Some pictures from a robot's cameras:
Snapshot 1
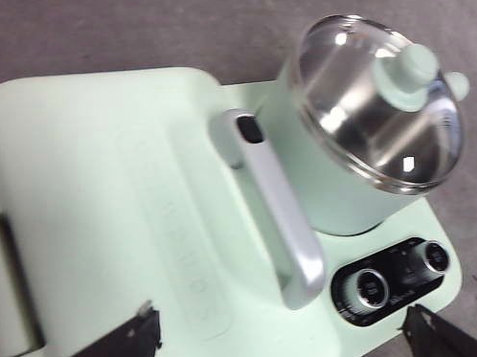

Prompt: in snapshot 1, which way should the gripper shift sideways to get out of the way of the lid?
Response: left

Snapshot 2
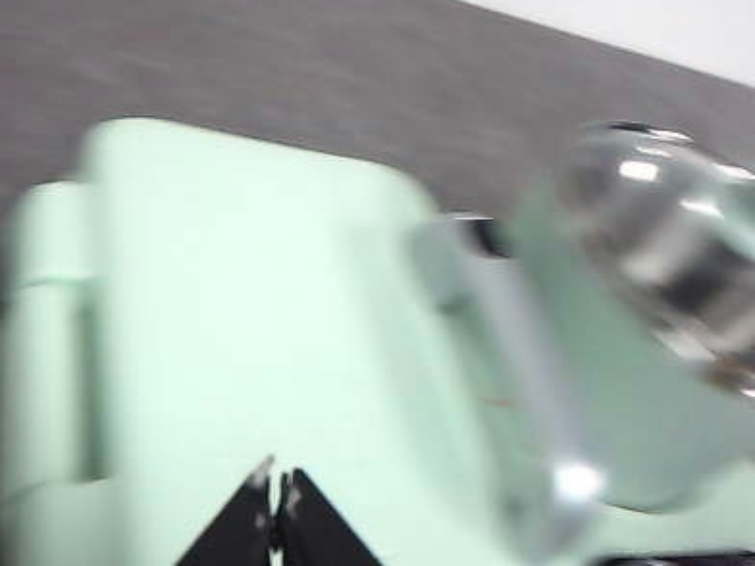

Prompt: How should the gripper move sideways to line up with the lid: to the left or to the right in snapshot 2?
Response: right

